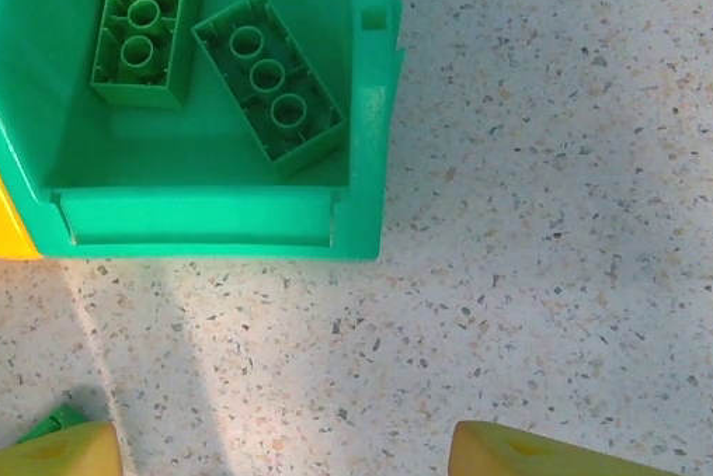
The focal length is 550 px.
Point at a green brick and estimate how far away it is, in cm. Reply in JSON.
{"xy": [143, 48], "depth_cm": 21.3}
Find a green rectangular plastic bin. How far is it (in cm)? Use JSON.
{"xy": [176, 157], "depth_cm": 22.3}
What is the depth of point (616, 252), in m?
0.20
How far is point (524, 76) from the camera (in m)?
0.21
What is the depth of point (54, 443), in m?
0.08
